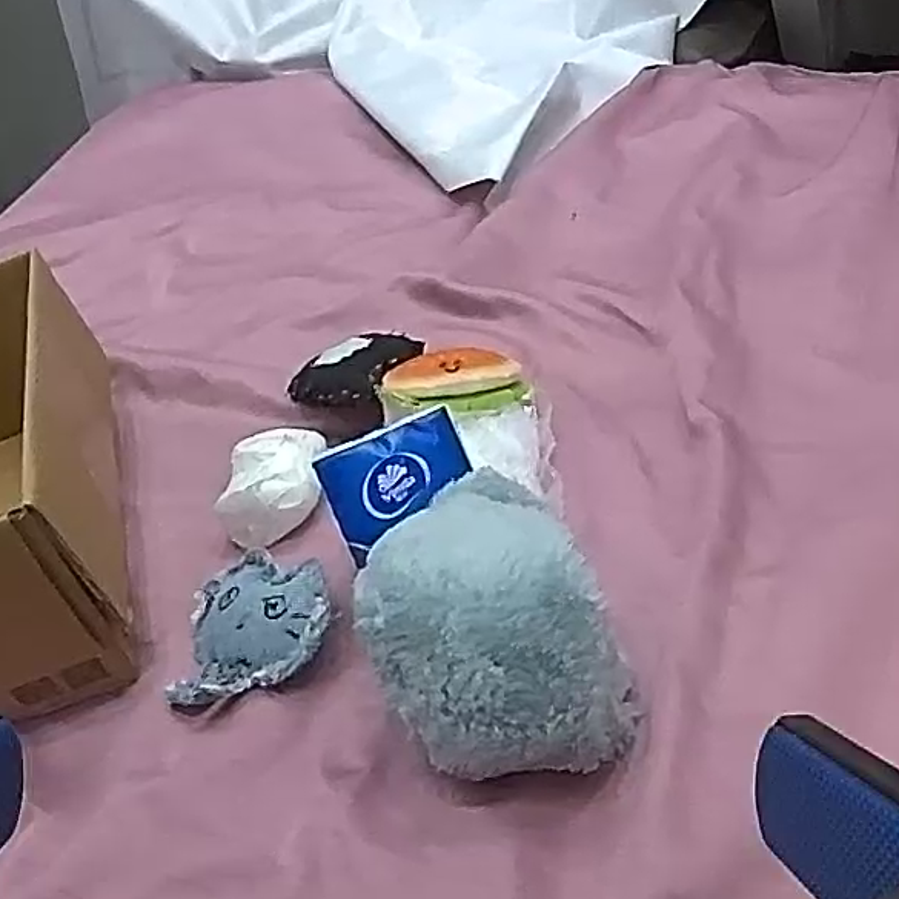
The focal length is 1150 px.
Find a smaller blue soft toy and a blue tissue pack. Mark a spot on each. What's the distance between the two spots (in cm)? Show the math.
Smaller blue soft toy: at (255, 621), depth ≈ 40.0 cm
Blue tissue pack: at (374, 481), depth ≈ 39.5 cm
Gap in the image plane ≈ 6.5 cm
Depth gap = 40.0 − 39.5 = 0.5 cm
Distance = √(gap in the image plane² + depth gap²) = √(6.5² + 0.5²) = 6.5 cm
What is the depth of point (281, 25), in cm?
83.5
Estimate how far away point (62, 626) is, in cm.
40.1
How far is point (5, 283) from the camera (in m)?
0.524
